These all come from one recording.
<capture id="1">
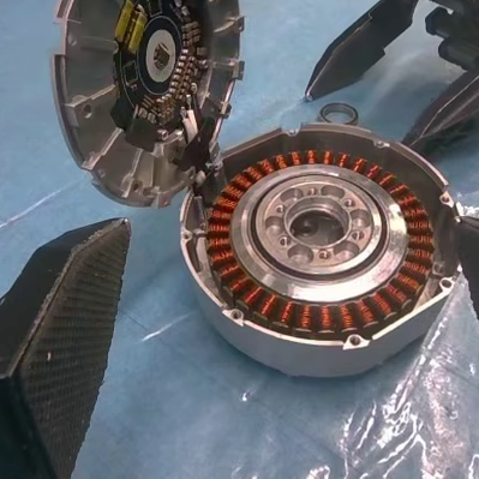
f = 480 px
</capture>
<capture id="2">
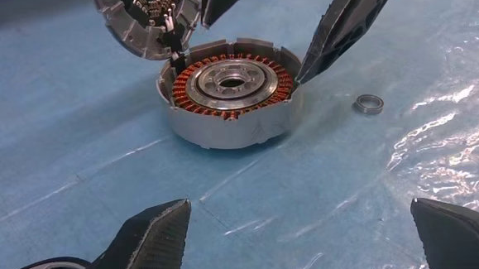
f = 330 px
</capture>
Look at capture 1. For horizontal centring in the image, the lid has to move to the right.
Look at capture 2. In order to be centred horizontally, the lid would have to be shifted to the left.
